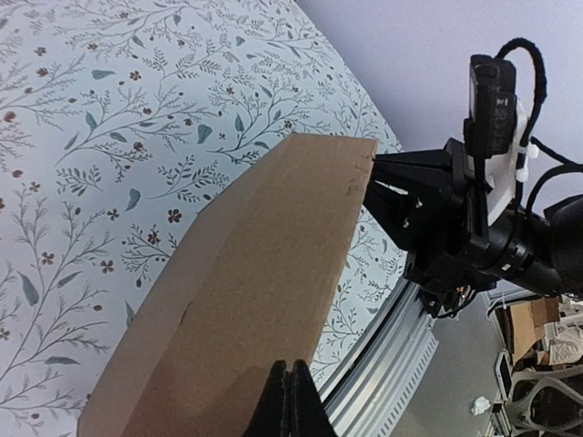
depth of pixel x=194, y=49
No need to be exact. Roughly 42 cm.
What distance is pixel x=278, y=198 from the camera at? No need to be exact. Roughly 16 cm.
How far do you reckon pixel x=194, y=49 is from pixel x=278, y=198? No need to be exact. Roughly 38 cm.
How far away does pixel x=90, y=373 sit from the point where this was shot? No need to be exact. Roughly 22 cm.
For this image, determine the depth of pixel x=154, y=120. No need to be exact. Roughly 35 cm.
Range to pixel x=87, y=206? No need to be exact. Roughly 27 cm.
